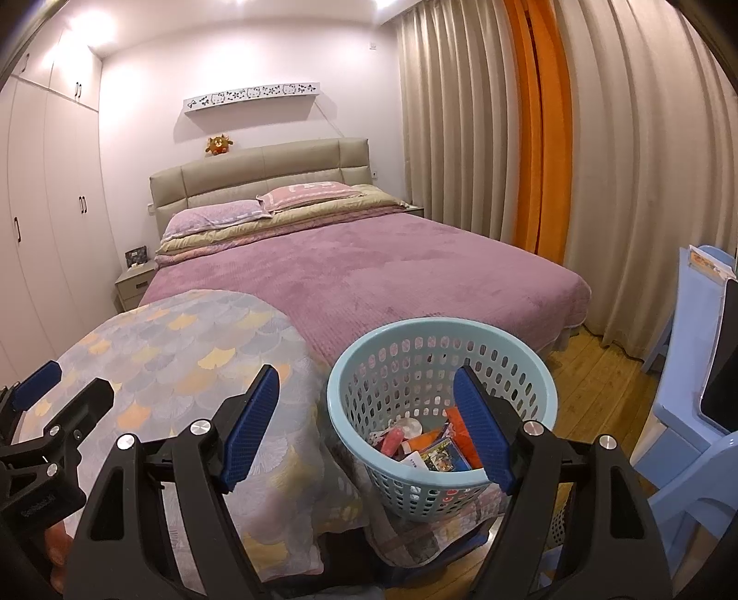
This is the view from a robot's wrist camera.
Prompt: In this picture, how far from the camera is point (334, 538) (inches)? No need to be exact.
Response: The depth is 13 in.

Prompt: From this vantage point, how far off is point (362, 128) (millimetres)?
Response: 2337 mm from the camera.

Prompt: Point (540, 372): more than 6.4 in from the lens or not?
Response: yes

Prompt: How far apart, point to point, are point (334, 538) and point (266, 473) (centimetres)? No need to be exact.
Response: About 26 cm.

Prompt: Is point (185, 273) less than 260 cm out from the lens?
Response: yes

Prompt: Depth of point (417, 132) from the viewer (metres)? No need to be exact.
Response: Point (417, 132) sits about 2.29 m away.

